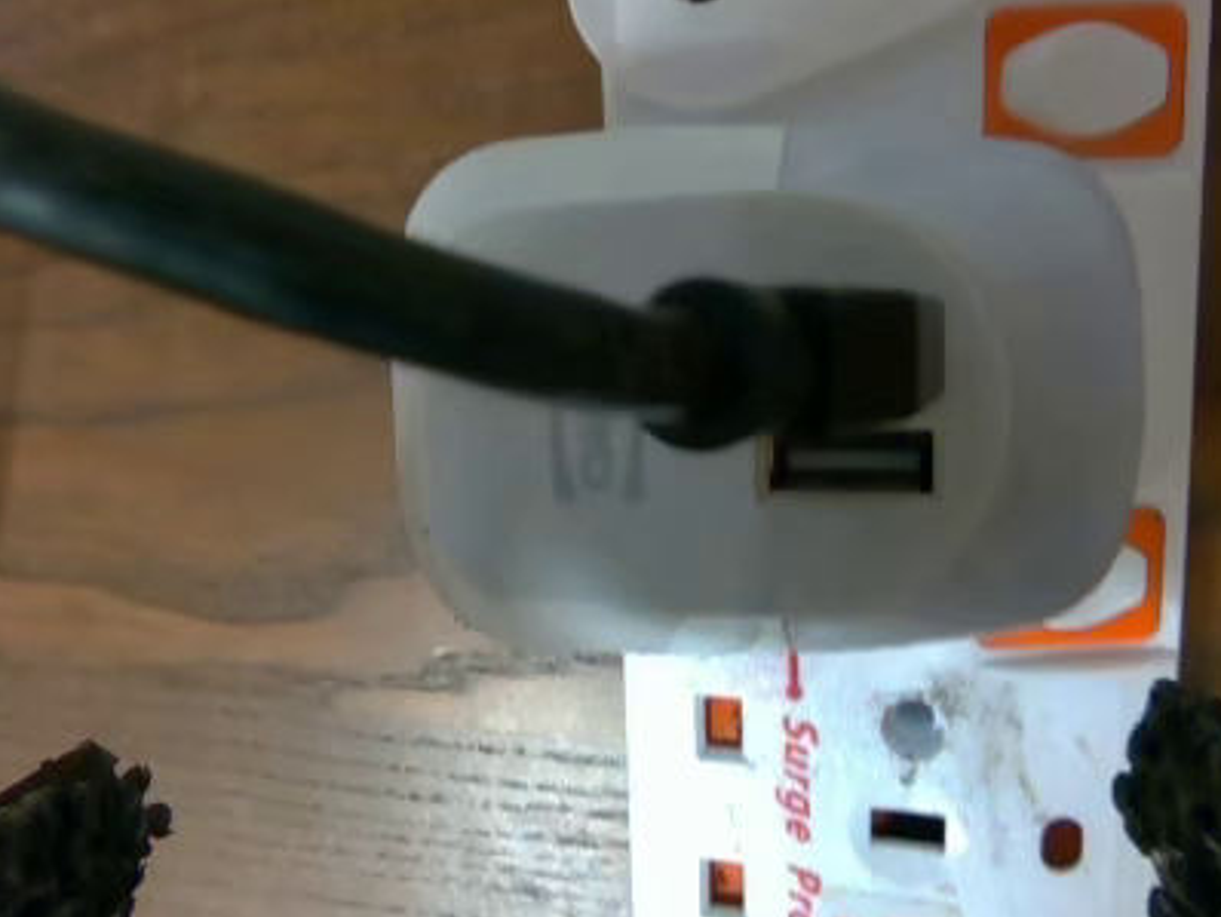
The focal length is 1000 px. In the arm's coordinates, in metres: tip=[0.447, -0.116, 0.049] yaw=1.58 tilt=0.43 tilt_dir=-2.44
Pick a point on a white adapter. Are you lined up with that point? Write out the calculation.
White adapter: pixel (605, 541)
Going straight down, the gripper lands at: (666, 692)
Gap right in the image: about 0.001 m
Gap up in the image: about 0.026 m
Image right, in the arm's axes = (cos(yaw), sin(yaw)) = (cos(1.58), sin(1.58)) = (-0.009, 1.000)
Image up, in the arm's axes = (-sin(yaw), cos(yaw)) = (-1.000, -0.009)
Move = gap right * image right + gap up * image up = 0.001 * (-0.009, 1.000) + 0.026 * (-1.000, -0.009) = (-0.026, 0.001) m
Goal = tip + move = (0.447, -0.116) + (-0.026, 0.001) = (0.421, -0.115) m
Length of the move = sqrt((-0.026)^2 + 0.001^2) = 0.026 m
Lined up (within 0.02 m)? 0.026 >= 0.02, so no
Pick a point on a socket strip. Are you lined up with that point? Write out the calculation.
Socket strip: pixel (885, 857)
Going straight down, the gripper lands at: (666, 692)
Gap right in the image: about 0.028 m
Gap up in the image: about -0.018 m
Image right, in the arm's axes = (cos(yaw), sin(yaw)) = (cos(1.58), sin(1.58)) = (-0.009, 1.000)
Image up, in the arm's axes = (-sin(yaw), cos(yaw)) = (-1.000, -0.009)
Move = gap right * image right + gap up * image up = 0.028 * (-0.009, 1.000) + (-0.018) * (-1.000, -0.009) = (0.018, 0.028) m
Goal = tip + move = (0.447, -0.116) + (0.018, 0.028) = (0.465, -0.088) m
Length of the move = sqrt(0.018^2 + 0.028^2) = 0.033 m
Lined up (within 0.02 m)? 0.033 >= 0.02, so no
